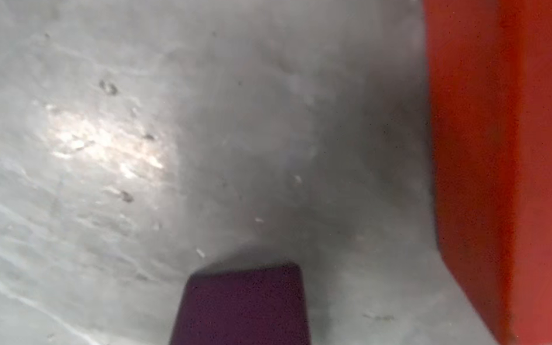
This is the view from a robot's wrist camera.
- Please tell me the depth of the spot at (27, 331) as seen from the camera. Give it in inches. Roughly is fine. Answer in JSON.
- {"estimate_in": 4}
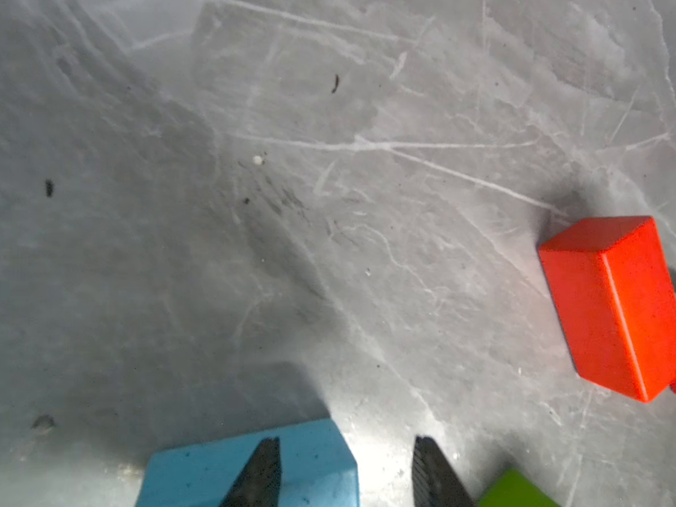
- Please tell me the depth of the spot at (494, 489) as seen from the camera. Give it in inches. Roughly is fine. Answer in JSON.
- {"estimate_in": 6}
